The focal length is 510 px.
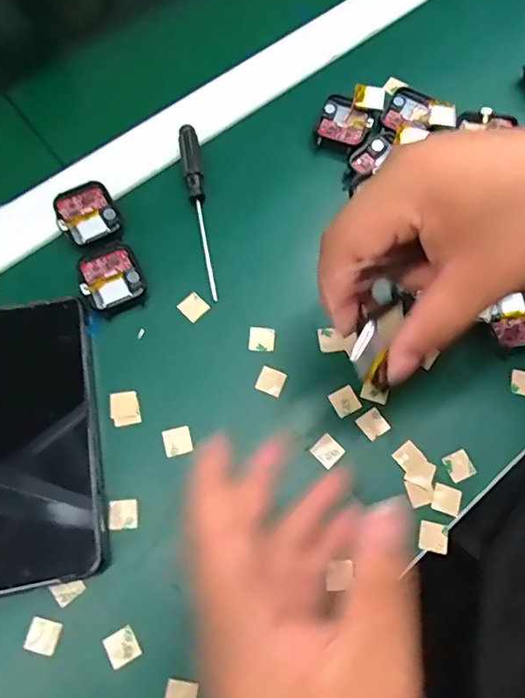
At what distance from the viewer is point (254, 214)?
1.159 feet

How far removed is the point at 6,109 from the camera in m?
0.584

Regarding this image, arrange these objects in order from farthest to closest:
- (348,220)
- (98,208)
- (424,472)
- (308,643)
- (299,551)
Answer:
(98,208), (424,472), (299,551), (348,220), (308,643)

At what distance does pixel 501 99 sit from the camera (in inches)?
15.78

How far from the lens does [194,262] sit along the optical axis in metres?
0.337

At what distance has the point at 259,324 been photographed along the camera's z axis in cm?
32.6

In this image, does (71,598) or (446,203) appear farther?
(71,598)

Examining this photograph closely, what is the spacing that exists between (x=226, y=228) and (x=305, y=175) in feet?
0.236

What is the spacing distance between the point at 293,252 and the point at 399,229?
14.5cm

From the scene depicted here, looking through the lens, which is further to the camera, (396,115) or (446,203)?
(396,115)

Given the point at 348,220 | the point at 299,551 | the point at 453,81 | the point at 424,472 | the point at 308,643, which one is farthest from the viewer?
the point at 453,81

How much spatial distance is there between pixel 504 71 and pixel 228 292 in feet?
0.960

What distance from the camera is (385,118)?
0.371 meters

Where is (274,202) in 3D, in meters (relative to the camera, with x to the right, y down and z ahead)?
(0.008, -0.102, 0.357)

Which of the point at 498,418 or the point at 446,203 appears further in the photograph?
the point at 498,418

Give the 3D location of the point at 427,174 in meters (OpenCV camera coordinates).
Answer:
(0.064, -0.068, 0.199)

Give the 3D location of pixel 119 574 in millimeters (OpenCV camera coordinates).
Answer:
(-77, 122, 276)

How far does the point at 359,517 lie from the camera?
27.1cm

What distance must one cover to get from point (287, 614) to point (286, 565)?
0.040 metres

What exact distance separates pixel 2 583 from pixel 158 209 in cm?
23.9

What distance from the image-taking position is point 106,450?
0.294m

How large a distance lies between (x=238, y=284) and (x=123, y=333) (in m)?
0.080

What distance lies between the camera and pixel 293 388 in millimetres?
313
